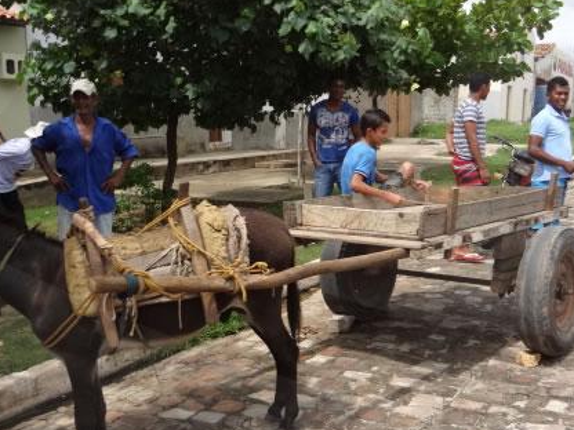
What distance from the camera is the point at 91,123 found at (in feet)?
17.3

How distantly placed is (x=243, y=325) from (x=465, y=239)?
2.25 metres

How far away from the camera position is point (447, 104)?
3312 cm

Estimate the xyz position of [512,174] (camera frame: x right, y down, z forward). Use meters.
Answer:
(2.48, -0.44, 8.06)

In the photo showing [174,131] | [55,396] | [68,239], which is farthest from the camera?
[174,131]

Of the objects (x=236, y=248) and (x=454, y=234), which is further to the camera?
(x=454, y=234)

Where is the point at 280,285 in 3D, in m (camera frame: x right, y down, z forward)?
(-0.03, 0.38, 3.86)

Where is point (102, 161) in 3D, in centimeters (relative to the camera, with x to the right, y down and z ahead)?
(-136, -39, 525)

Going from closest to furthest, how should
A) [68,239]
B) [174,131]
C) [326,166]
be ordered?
[68,239] < [326,166] < [174,131]

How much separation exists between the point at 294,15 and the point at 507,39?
455 centimetres

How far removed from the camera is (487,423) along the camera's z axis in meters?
4.15

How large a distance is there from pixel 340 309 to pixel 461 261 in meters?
2.73

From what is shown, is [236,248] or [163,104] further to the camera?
[163,104]

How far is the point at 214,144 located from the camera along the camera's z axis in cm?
2102

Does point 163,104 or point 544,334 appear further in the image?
point 163,104

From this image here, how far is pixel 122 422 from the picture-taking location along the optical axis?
4.24 meters

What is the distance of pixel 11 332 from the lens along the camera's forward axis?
5.56 metres

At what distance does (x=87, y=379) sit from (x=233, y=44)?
596 cm

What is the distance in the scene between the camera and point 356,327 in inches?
234

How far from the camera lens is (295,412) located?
4.13 m

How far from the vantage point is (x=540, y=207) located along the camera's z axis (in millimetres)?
5671

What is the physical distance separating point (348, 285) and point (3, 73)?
1071cm

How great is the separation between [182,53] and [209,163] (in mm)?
8382
